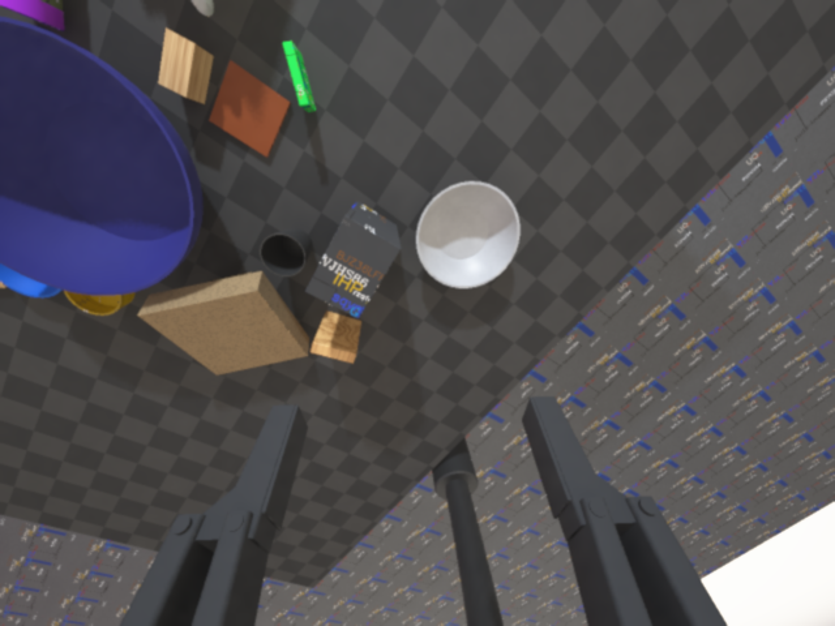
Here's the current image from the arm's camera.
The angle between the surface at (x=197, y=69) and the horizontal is 89°.
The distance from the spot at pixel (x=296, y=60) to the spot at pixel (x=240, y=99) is 8.4cm.
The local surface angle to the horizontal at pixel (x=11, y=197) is 58°.
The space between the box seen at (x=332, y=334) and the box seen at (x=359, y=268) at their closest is 7.0cm.
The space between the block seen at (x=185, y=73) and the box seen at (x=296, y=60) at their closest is 8.1cm.
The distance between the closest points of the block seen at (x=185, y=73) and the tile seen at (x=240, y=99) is 1.1cm.
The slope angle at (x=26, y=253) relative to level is 73°.
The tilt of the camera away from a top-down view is 26°.
